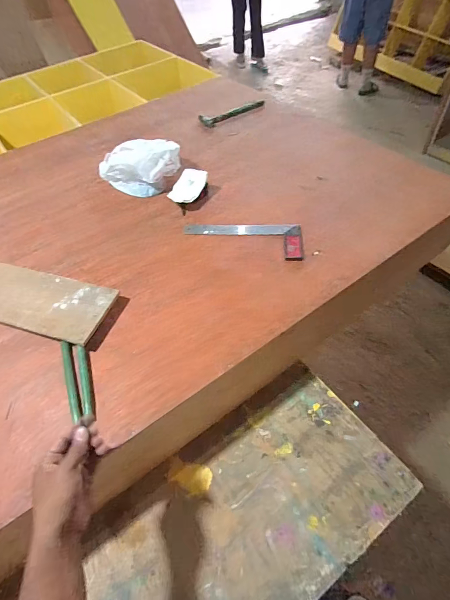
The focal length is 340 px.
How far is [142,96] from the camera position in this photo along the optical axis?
1.777m

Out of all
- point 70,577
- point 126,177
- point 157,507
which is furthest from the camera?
point 126,177

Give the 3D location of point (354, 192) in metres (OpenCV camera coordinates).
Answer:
(0.378, -0.315, 0.994)

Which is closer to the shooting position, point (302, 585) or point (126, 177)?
point (302, 585)

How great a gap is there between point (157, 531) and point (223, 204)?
0.809m

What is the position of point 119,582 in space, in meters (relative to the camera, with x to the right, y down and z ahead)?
(-0.196, 0.522, 0.628)

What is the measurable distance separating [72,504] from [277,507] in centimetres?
42.3

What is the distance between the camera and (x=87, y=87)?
167.1cm

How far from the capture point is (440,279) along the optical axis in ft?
6.923

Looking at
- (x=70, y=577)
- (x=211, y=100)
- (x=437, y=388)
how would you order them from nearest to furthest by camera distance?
(x=70, y=577), (x=211, y=100), (x=437, y=388)

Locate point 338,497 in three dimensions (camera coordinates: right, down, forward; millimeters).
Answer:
(230, 399, 687)

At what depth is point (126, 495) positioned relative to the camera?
71.4cm

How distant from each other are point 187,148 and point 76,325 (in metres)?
0.794

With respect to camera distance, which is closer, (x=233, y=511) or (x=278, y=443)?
(x=233, y=511)

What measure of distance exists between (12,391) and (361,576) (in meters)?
1.430

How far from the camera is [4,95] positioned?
1.940 meters

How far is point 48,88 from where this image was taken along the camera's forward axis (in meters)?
1.881

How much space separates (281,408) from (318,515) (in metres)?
0.220

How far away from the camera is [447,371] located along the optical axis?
5.693 ft

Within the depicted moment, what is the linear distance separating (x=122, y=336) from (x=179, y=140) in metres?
0.825

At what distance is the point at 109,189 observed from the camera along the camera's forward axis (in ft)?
3.574

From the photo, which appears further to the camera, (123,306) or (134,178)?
(134,178)

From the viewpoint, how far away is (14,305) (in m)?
0.761
